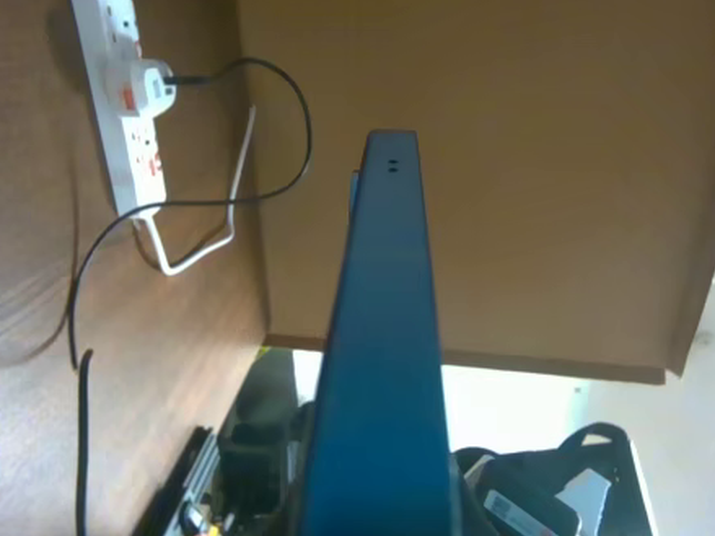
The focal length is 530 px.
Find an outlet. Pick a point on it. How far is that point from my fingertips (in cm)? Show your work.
Where the fingertips would meet: at (387, 445), depth ≈ 9.5 cm
Outlet: at (129, 92), depth ≈ 45.3 cm
Ahead = object depth - fingertip depth = 45.3 - 9.5 = 35.8 cm
Right of the fingertips ≈ -22.7 cm
Down from the fingertips ≈ -17.7 cm
Straight-line distance = sqrt(ahead^2 + right^2 + down^2) = sqrt(35.8^2 + (-22.7)^2 + (-17.7)^2) = 45.9 cm
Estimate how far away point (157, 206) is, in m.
0.548
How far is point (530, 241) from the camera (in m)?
0.926
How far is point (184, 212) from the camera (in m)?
0.666
